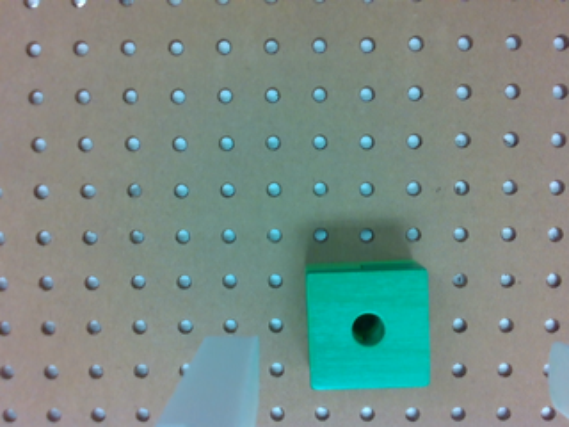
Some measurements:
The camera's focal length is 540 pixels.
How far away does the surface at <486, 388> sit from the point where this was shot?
about 30 cm
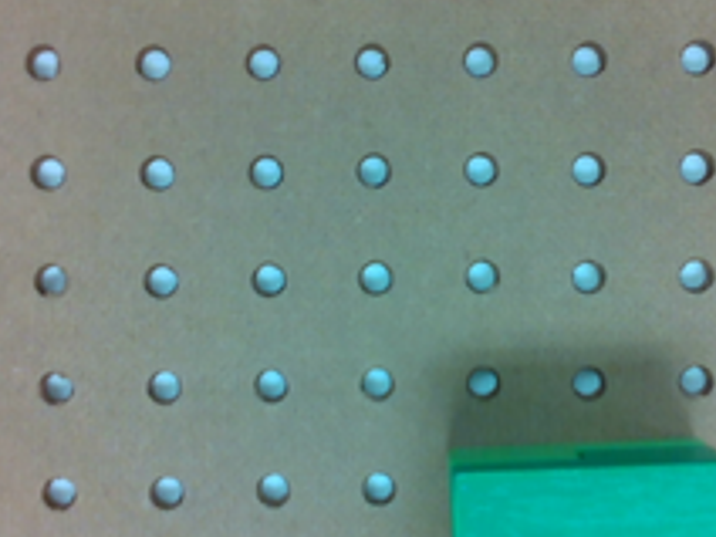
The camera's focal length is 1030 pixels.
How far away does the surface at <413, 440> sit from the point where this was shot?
about 24 cm
